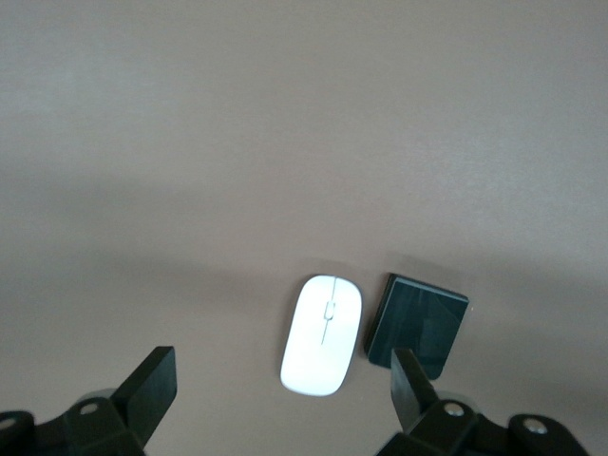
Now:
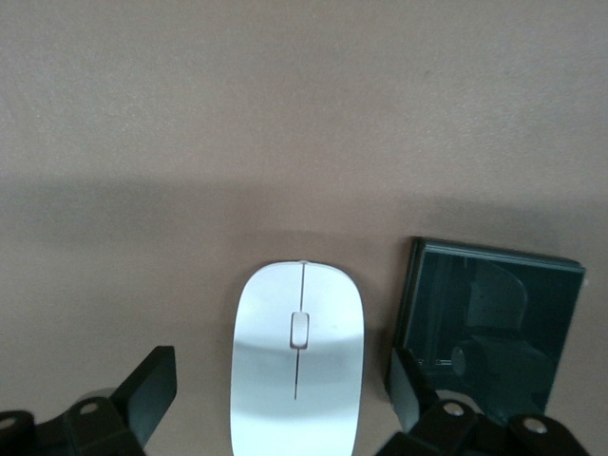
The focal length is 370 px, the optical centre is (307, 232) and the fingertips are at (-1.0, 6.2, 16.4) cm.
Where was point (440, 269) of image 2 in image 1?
[402, 292]
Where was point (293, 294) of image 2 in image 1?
[328, 292]
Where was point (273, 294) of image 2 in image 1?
[318, 291]
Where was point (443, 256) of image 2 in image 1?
[404, 285]
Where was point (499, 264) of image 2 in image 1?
[431, 293]
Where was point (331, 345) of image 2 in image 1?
[343, 321]
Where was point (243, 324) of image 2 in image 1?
[301, 304]
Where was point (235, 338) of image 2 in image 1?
[295, 311]
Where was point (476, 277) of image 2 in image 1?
[420, 299]
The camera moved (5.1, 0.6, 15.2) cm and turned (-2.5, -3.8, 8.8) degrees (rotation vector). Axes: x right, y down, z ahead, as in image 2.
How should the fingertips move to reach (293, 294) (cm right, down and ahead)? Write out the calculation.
In image 1: (328, 292)
Lens distortion: small
Without the rotation = (328, 292) rotated by (2.5, 3.8, -8.8) degrees = (360, 270)
Disparity in x = 360 - 293 = 67 px
Pixels from centre = 360 - 307 = 53 px
Depth = (focal length * move right - pixels from centre * move ahead) / disparity = (370 * 5.1 - 53 * 15.2) / 67 = (1887 - 805.6) / 67 = 1081.4 / 67 = 16.1 cm
Right of the camera = (x - centre x) * depth / focal length = (293 - 307) * 16.1 / 370 = -0.6 cm
Down from the camera = (y - centre y) * depth / focal length = (294 - 232) * 16.1 / 370 = 2.7 cm
Offset = (right, down, depth) - fingertips = (-0.6, 2.7, 16.1) - (-1.0, 6.2, 16.4) = (0.4, -3.5, -0.3) cm
Would closing now pinch that exact spot? no
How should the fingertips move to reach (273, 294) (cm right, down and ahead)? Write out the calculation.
In image 1: (318, 291)
Lens distortion: small
Without the rotation = (318, 291) rotated by (2.5, 3.8, -8.8) degrees = (350, 271)
Disparity in x = 350 - 273 = 77 px
Pixels from centre = 350 - 307 = 43 px
Depth = (focal length * move right - pixels from centre * move ahead) / disparity = (370 * 5.1 - 43 * 15.2) / 77 = (1887 - 653.6) / 77 = 1233.4 / 77 = 16.0 cm
Right of the camera = (x - centre x) * depth / focal length = (273 - 307) * 16.0 / 370 = -1.5 cm
Down from the camera = (y - centre y) * depth / focal length = (294 - 232) * 16.0 / 370 = 2.7 cm
Offset = (right, down, depth) - fingertips = (-1.5, 2.7, 16.0) - (-1.0, 6.2, 16.4) = (-0.5, -3.5, -0.4) cm
Would closing now pinch that exact spot? no
